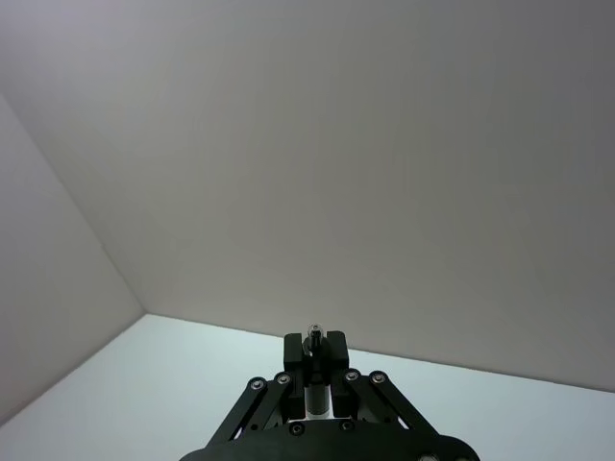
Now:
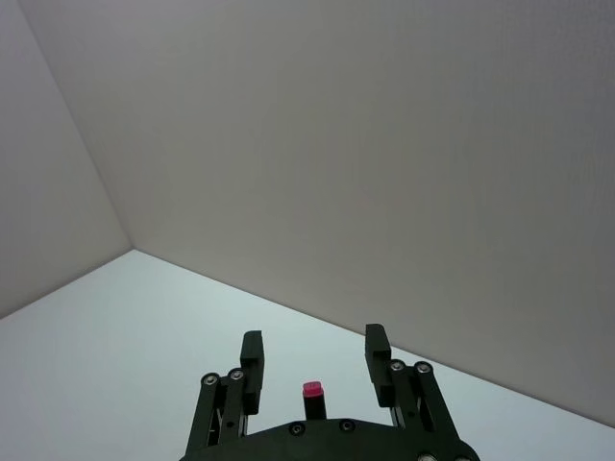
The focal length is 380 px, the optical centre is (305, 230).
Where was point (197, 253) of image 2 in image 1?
[204, 305]
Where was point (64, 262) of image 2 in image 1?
[86, 338]
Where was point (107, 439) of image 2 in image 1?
out of view
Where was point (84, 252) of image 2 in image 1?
[102, 325]
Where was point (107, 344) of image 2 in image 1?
[134, 402]
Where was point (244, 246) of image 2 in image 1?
[242, 290]
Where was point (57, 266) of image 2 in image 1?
[80, 342]
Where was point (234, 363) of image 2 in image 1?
hidden
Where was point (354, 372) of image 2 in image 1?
hidden
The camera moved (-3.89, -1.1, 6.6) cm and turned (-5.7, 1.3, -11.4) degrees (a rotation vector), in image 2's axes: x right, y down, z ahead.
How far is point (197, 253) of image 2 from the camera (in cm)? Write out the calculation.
Match in image 1: (204, 305)
Lens distortion: small
With the camera's turn undone = (204, 305) rotated by (5.7, -1.3, 11.4) degrees = (187, 245)
Shift in x = 187 - 197 = -10 px
Pixels from centre = 187 - 305 = -118 px
Depth = (focal length * move right - pixels from centre * move ahead) / shift = (380 * (-3.89) - (-118) * 6.6) / (-10) = (-1478.2 - (-778.8)) / (-10) = -699.4 / (-10) = 69.9 cm
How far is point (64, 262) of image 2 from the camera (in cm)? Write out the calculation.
Match in image 1: (86, 338)
Lens distortion: small
With the camera's turn undone = (86, 338) rotated by (5.7, -1.3, 11.4) degrees = (65, 254)
Shift in y = 254 - 262 = -8 px, too small to triangulate
Depth by eye: about 75.0 cm
